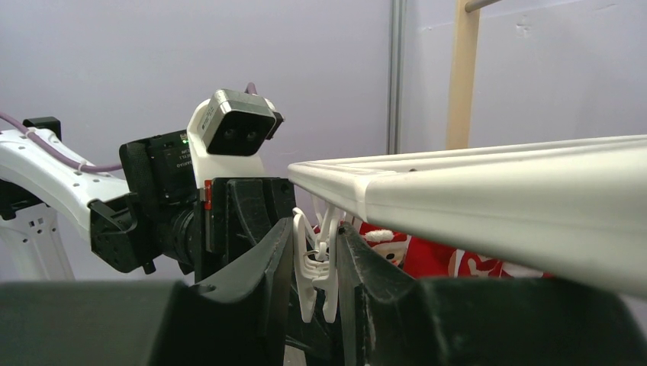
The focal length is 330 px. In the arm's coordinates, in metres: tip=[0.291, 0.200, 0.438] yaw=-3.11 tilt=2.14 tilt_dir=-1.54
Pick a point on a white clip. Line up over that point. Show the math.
White clip: pixel (315, 274)
Going straight down, the gripper lands at: (312, 227)
Error right in the picture ≈ 0.002 m
Error up in the picture ≈ -0.007 m
Picture right, in the arm's axes = (cos(yaw), sin(yaw)) = (cos(-3.11), sin(-3.11)) = (-1.000, -0.032)
Picture up, in the arm's axes = (-sin(yaw), cos(yaw)) = (0.032, -1.000)
Move = error right × picture right + error up × picture up = 0.002 × (-1.000, -0.032) + (-0.007) × (0.032, -1.000) = (-0.002, 0.007) m
New position = tip + move = (0.291, 0.200) + (-0.002, 0.007) = (0.289, 0.207) m
Length of the move = √((-0.002)² + 0.007²) = 0.007 m
Lined up before the move (within 0.02 m)? 0.007 < 0.02, so yes
